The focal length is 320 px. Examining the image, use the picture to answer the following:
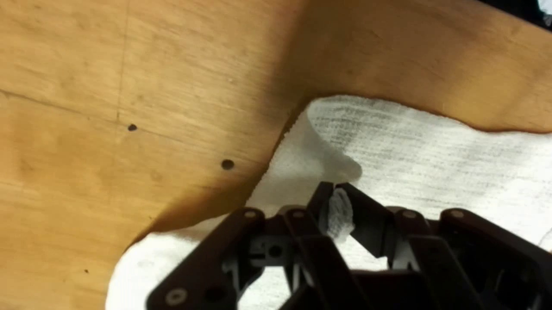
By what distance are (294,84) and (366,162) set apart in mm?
77

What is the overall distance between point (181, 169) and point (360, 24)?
0.155 metres

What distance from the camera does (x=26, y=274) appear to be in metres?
0.299

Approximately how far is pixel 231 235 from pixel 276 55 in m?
0.120

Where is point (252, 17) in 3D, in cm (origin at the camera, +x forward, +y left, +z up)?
(18.0, 1.4, 7.9)

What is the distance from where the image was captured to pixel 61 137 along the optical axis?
221 millimetres

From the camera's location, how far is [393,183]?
9.38 inches

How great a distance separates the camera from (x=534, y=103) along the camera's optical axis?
0.206 meters

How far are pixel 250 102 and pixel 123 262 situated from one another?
189 millimetres

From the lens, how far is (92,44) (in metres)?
0.187

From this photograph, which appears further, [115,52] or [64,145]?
[64,145]

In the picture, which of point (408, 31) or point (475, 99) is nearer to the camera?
point (408, 31)

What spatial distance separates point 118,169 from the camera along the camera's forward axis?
0.767 ft

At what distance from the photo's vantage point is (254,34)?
0.184m

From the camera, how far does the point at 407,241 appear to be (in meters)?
0.101

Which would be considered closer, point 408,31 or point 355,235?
point 355,235

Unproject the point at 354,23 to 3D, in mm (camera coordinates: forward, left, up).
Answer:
(180, -44, 76)
